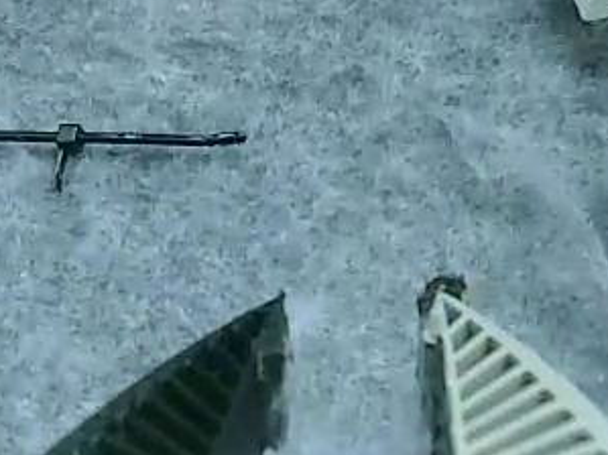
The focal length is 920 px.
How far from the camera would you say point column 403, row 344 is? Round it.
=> 7in
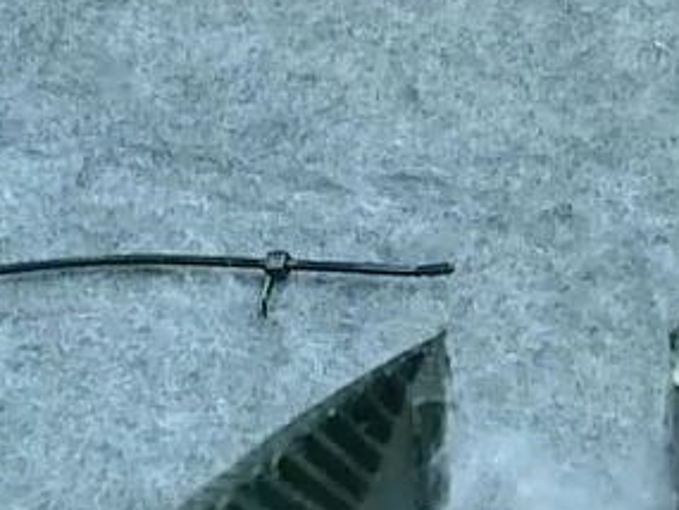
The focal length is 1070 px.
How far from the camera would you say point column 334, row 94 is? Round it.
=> 9in
